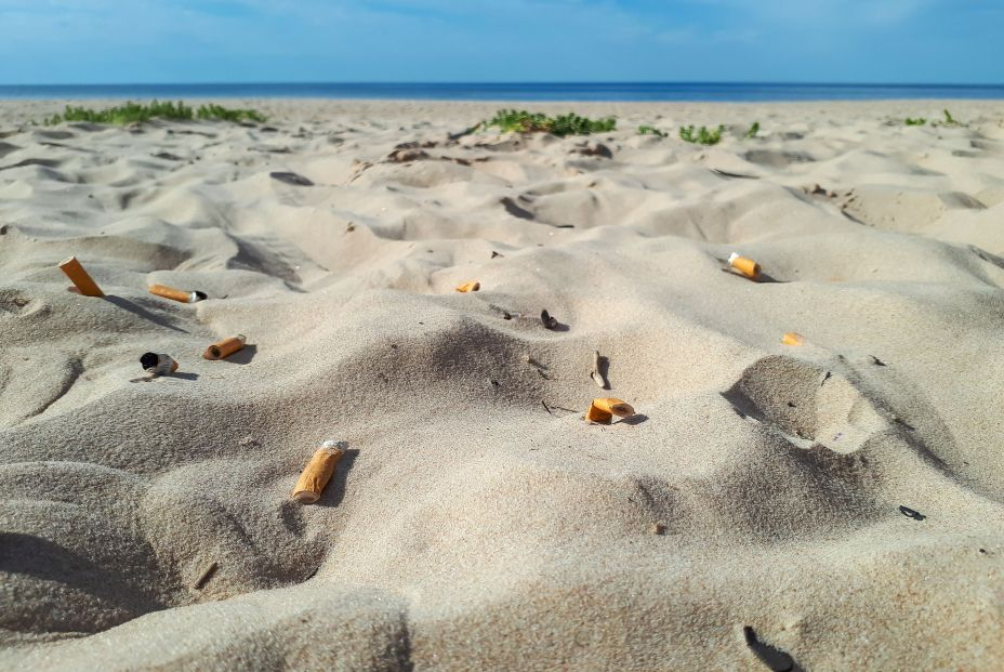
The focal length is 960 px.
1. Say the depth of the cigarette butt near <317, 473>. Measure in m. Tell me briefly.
Looking through the camera, the cigarette butt near <317, 473> is about 0.343 m away.
